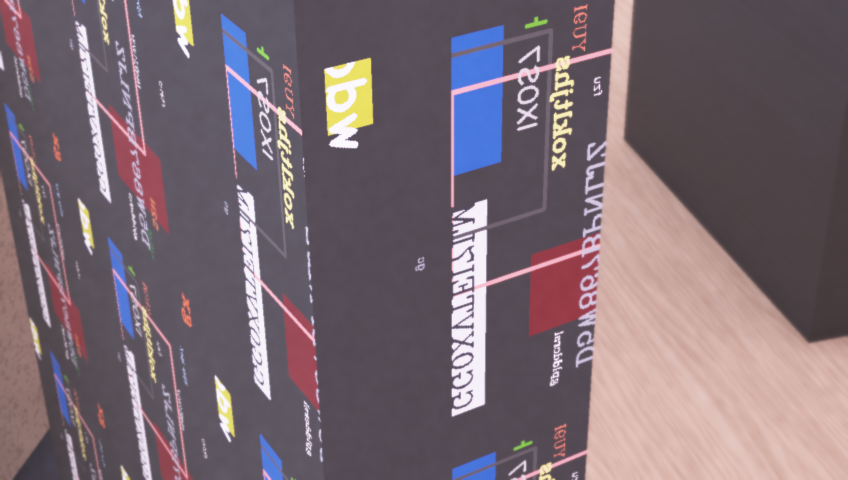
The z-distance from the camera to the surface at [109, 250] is 31 centimetres.
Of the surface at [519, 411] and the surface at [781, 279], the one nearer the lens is the surface at [519, 411].
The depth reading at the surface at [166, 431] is 31 centimetres.
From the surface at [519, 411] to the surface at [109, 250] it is 11 centimetres.
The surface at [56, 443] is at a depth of 44 centimetres.
